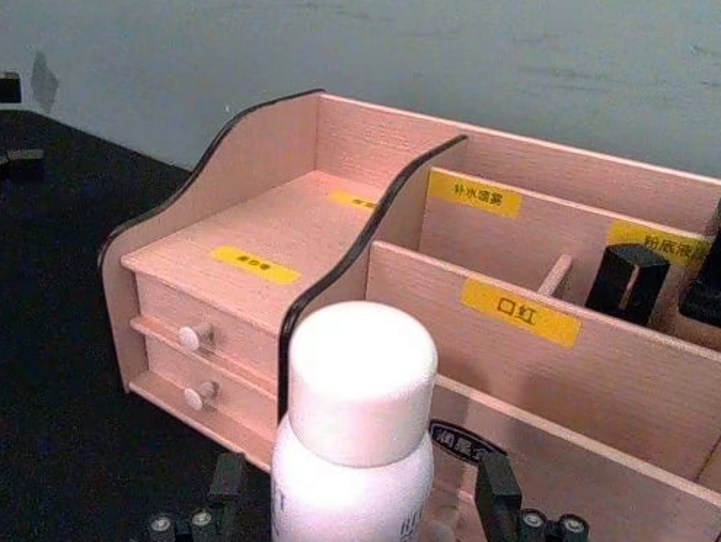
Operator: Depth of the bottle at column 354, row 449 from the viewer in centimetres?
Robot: roughly 13.0 cm
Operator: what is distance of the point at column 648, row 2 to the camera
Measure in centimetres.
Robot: roughly 33.6 cm
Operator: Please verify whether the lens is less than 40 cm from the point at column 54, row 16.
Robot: no
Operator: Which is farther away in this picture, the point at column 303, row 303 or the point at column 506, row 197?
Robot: the point at column 506, row 197
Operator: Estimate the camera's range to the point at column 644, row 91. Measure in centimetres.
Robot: roughly 35.4 cm
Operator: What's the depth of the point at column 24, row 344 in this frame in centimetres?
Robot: roughly 34.4 cm
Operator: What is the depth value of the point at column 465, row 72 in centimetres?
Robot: roughly 41.2 cm
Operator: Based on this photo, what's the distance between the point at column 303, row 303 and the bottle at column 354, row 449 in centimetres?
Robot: roughly 11.2 cm
